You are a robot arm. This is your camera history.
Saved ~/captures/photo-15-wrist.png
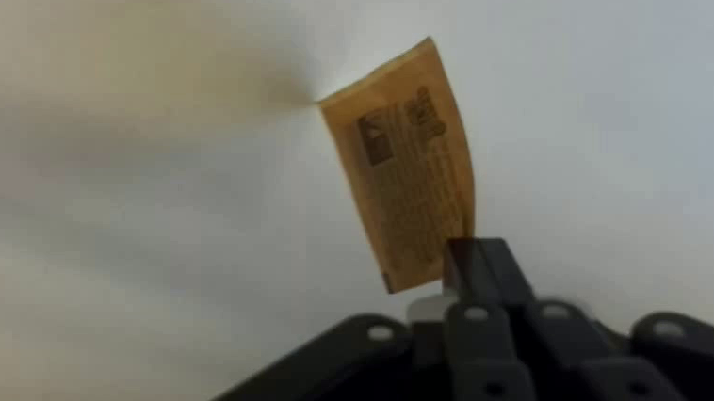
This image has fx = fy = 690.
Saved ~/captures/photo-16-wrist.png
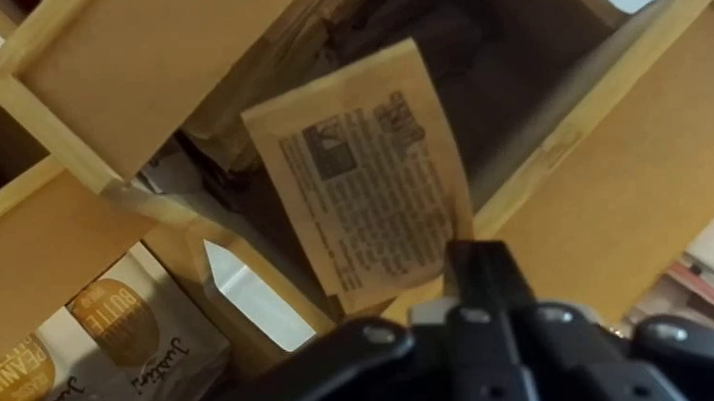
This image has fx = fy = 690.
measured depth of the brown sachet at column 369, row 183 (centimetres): 17.8
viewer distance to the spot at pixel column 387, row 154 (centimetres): 17.7
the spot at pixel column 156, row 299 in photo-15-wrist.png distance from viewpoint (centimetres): 24.4
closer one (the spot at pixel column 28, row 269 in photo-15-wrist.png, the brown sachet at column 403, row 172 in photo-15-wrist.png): brown sachet at column 403, row 172 in photo-15-wrist.png
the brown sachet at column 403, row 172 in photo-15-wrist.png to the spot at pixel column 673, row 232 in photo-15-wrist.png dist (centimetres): 15.4
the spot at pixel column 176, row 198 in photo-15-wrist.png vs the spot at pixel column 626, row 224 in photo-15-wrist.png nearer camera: spot at pixel column 176, row 198 in photo-15-wrist.png
